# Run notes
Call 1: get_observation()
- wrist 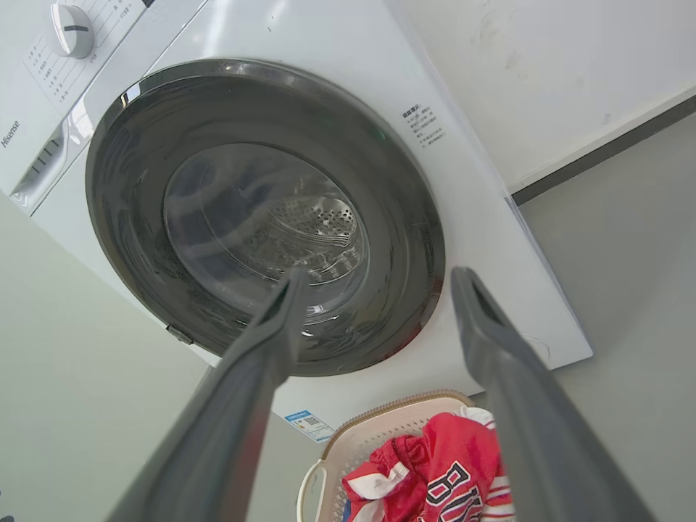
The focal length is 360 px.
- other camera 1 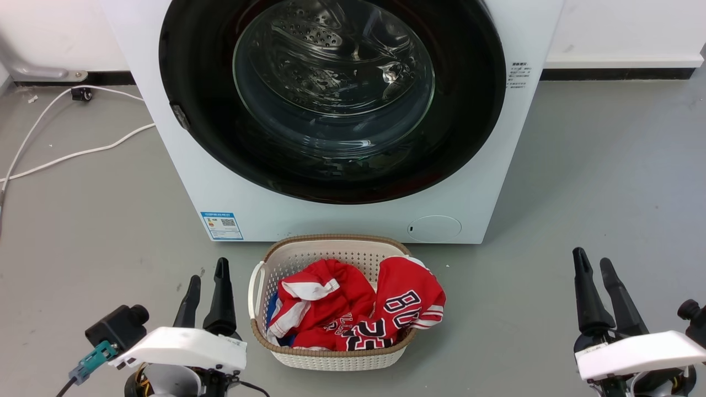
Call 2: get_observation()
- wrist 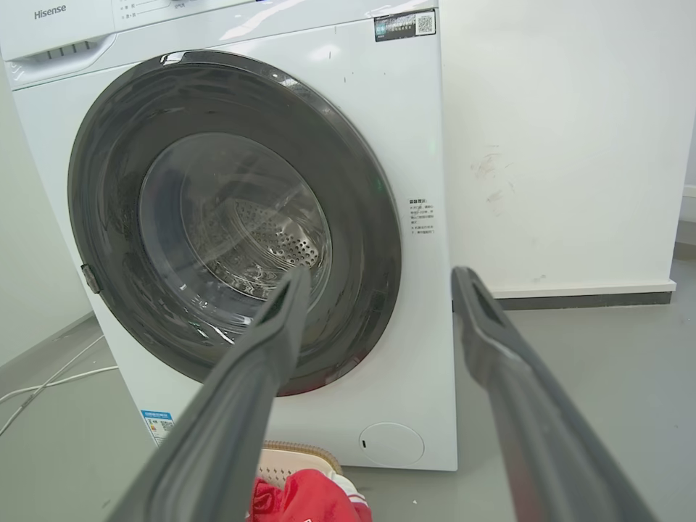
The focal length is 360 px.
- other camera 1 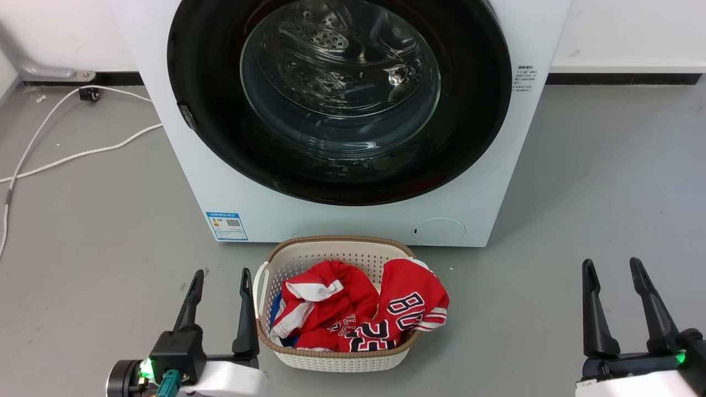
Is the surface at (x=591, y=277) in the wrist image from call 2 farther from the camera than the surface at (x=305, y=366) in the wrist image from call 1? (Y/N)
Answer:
Y
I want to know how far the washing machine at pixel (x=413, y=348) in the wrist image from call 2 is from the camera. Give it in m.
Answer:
0.530 m
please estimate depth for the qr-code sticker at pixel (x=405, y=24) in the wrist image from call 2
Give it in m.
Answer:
0.375 m
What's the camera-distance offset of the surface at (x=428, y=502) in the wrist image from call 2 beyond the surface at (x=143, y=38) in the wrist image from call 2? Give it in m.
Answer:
0.157 m
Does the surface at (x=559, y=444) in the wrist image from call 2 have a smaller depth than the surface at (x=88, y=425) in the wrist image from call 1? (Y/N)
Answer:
Y
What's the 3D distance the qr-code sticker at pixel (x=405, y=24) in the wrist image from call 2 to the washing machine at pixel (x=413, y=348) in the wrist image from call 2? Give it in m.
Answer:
0.416 m
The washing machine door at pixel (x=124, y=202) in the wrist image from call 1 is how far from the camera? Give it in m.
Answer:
0.489 m
